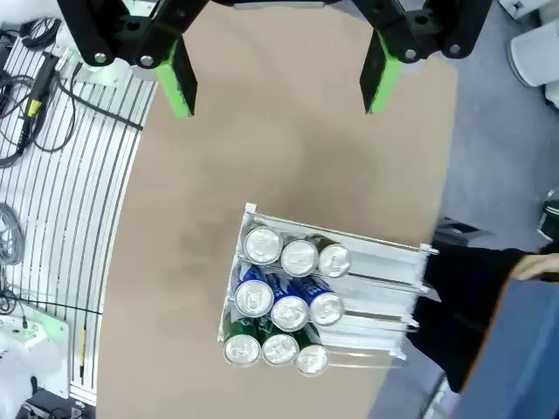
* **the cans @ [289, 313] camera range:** 0.408 metres.
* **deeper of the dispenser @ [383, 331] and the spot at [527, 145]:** The spot at [527, 145].
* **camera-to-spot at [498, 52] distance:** 1.617 metres.
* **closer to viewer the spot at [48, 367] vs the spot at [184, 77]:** The spot at [184, 77].
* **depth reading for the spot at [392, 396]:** 1.621 metres.
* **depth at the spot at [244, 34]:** 0.527 metres.
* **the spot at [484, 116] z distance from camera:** 1.611 metres.
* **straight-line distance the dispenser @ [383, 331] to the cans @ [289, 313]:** 0.282 metres.
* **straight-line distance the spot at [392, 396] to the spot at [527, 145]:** 1.929 metres.
